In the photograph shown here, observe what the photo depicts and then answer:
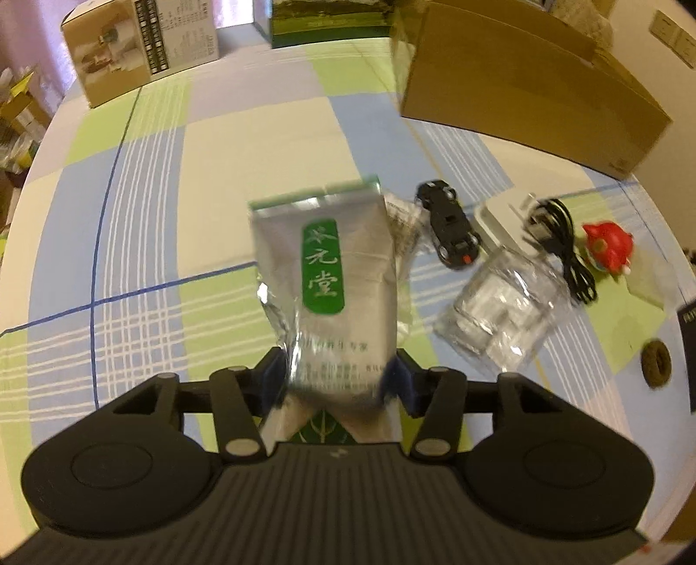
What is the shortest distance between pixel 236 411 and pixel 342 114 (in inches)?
11.08

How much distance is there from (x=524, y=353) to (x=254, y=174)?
0.777 ft

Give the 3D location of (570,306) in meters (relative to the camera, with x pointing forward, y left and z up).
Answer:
(0.209, -0.184, -0.023)

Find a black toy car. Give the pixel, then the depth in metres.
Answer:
(448, 226), 0.213 metres

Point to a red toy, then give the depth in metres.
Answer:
(609,248), 0.199 metres

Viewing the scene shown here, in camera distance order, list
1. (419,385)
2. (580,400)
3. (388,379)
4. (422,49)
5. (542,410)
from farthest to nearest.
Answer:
(422,49) > (580,400) > (388,379) > (419,385) > (542,410)

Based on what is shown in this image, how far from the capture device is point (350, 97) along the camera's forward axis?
297mm

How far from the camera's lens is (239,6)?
352 millimetres

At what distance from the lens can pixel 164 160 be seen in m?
0.241

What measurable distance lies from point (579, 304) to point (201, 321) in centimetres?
28.1

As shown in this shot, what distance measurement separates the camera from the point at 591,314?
0.680ft

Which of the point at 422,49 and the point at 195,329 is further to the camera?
the point at 422,49

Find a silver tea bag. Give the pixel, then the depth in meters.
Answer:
(324, 261), 0.148 meters

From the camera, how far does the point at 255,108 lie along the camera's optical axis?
0.914 ft

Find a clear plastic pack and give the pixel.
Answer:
[500,309]

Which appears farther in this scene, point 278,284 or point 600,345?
point 600,345

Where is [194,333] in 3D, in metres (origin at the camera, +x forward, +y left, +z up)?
(0.181, 0.088, -0.034)

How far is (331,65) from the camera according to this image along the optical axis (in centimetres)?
32.8

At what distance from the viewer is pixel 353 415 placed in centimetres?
11.8

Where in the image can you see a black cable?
(544,217)

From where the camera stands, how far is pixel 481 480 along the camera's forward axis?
0.156 feet

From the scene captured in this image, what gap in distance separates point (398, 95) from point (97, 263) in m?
0.322
